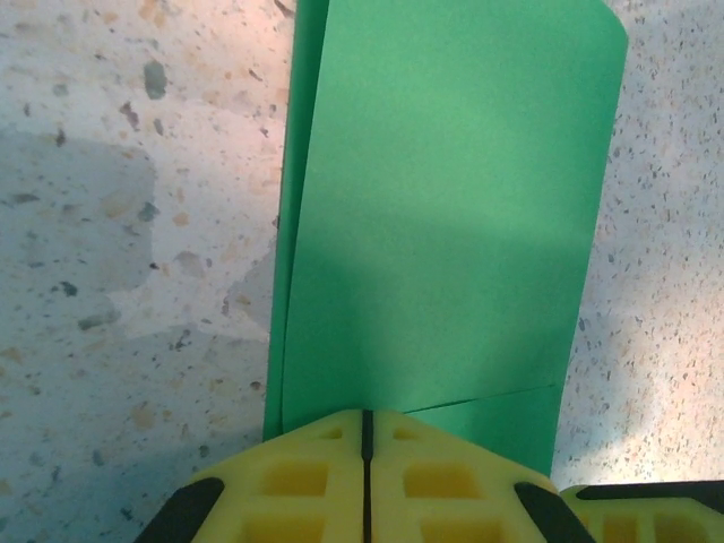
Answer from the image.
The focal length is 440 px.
Which is the closer of the two, the surface at (540, 225) or the surface at (718, 401)?
Answer: The surface at (540, 225).
Say how far the surface at (540, 225) is from the surface at (465, 432). Give it in inches.
Answer: 2.4 in.
Which is nearer in depth, the surface at (484, 414) or the surface at (18, 471)?
Answer: The surface at (18, 471).
Depth of the surface at (563, 377) from the viewer (inches)?
Answer: 5.5 in.
the depth at the surface at (465, 432) (inches)?
Answer: 4.5 in.
